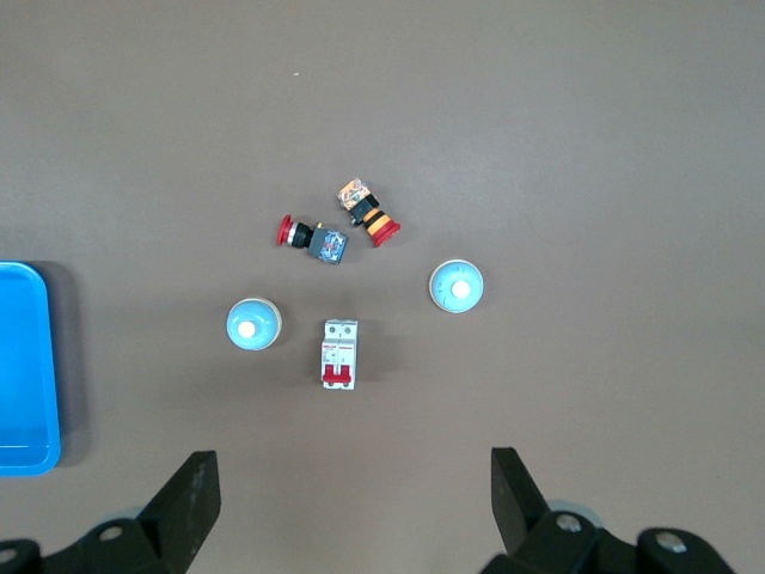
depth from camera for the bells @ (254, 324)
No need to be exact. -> 53 cm
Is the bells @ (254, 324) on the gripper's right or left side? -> left
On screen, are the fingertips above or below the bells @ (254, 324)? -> below
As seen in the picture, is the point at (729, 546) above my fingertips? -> no
